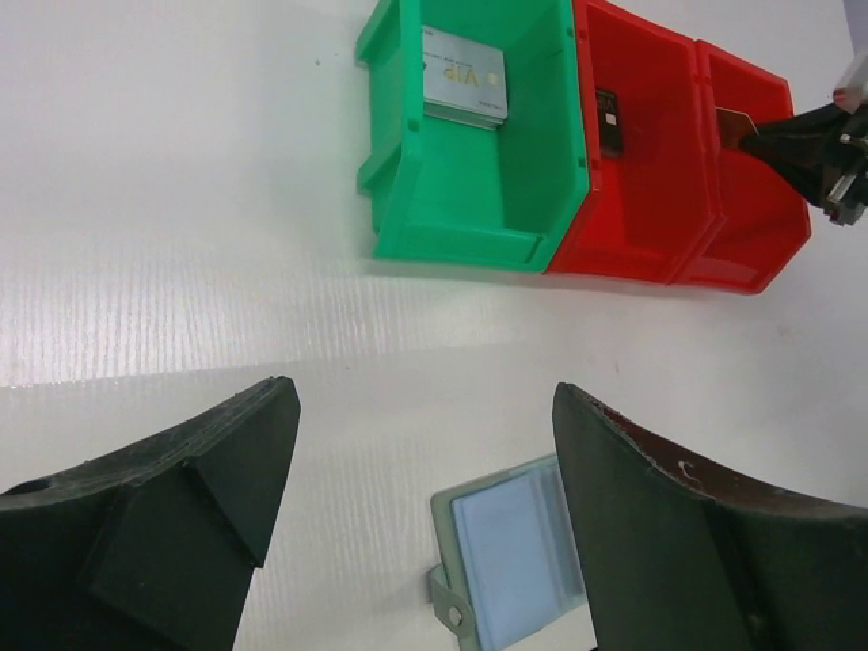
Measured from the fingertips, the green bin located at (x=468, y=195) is 25 centimetres away.
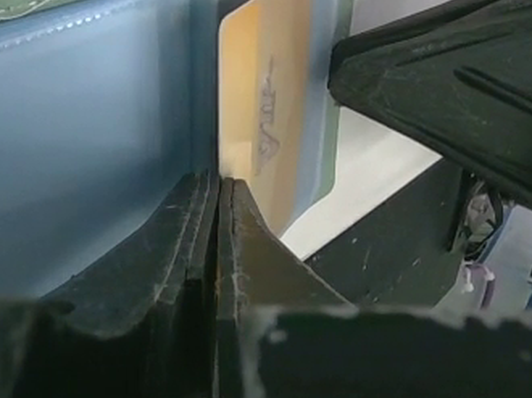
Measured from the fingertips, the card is 4 centimetres away.
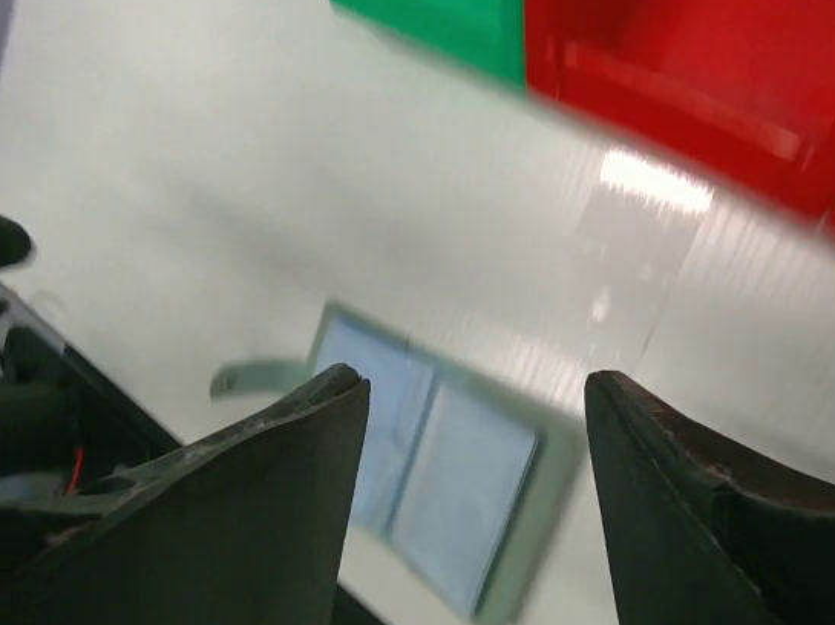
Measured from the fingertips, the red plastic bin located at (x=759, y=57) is 17 centimetres away.
